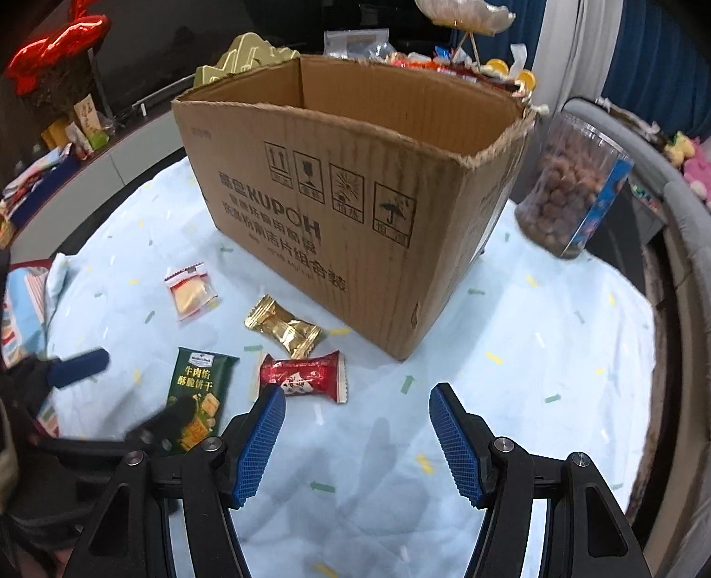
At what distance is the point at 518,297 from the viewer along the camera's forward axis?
22.7 cm

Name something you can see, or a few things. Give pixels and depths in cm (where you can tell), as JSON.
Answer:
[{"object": "gold wrapped snack", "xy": [283, 332], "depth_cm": 20.3}, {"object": "red wrapped snack", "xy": [307, 376], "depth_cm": 17.2}, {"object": "grey sofa", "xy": [691, 250]}, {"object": "yellow biscuit", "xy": [191, 290], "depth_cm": 22.3}, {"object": "green cracker packet", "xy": [197, 390], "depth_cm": 17.0}, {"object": "open cardboard box", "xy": [353, 209], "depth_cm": 11.5}]

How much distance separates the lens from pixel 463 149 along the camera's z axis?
0.200 meters

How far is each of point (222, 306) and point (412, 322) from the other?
6.40 inches

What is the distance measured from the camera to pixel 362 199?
0.107 m

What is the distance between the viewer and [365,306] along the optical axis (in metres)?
0.168

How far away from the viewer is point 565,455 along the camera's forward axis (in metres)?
0.142

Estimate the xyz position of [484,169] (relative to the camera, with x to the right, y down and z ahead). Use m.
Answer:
(0.042, -0.040, 0.082)

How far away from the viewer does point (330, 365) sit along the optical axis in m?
0.180

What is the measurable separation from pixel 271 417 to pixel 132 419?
172 millimetres

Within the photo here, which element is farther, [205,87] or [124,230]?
[124,230]

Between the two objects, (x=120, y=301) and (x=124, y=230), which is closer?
(x=120, y=301)

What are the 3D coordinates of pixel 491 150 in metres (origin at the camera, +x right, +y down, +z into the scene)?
(0.045, -0.047, 0.080)

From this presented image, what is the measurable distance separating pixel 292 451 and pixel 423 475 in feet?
0.279

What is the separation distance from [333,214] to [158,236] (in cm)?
27.9

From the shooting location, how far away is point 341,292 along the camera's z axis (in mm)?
176

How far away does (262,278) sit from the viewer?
23.9cm

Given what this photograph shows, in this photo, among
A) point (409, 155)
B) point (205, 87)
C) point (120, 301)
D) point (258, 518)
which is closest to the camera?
point (409, 155)
